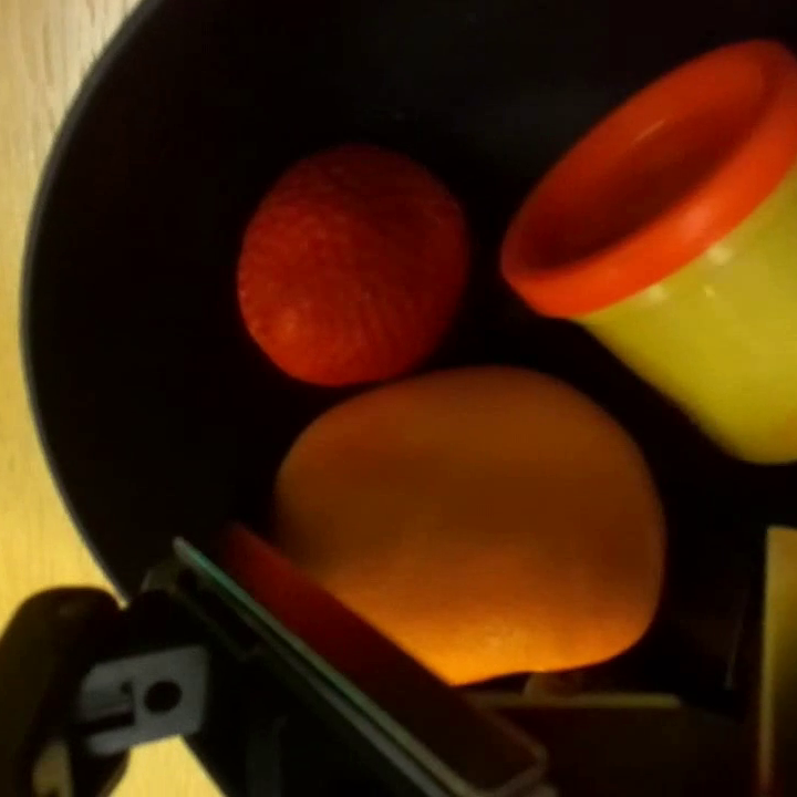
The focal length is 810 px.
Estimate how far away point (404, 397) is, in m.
0.148
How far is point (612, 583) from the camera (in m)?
0.133
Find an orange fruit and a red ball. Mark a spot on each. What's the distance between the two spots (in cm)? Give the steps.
Orange fruit: at (473, 498), depth ≈ 13.4 cm
Red ball: at (353, 265), depth ≈ 14.4 cm
Difference across the image ≈ 4.5 cm
Depth difference = 14.4 − 13.4 = 1.0 cm
Total distance = √(difference across the image² + depth difference²) = √(4.5² + 1.0²) = 4.6 cm
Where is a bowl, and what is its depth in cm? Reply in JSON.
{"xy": [120, 331], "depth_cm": 14.7}
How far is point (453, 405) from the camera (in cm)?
14.5
